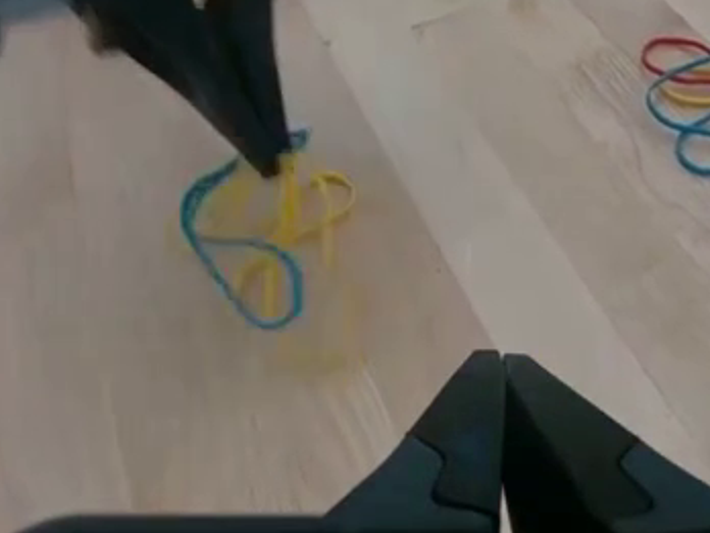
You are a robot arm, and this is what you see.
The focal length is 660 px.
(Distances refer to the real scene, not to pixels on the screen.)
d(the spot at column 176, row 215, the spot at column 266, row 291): 6 centimetres
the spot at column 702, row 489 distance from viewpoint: 6 centimetres
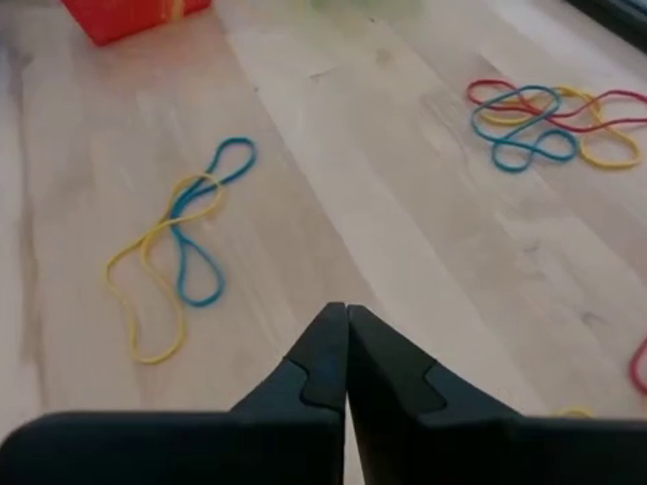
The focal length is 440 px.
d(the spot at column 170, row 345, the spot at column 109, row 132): 20 centimetres
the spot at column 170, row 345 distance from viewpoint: 24 centimetres
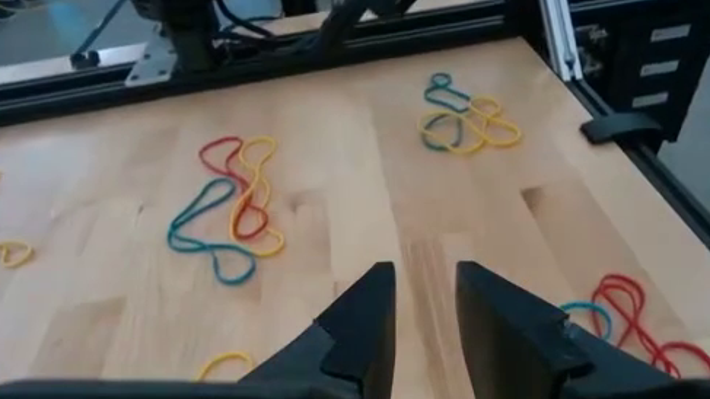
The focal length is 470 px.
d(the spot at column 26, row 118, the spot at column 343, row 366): 61 centimetres
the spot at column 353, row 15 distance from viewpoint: 50 centimetres
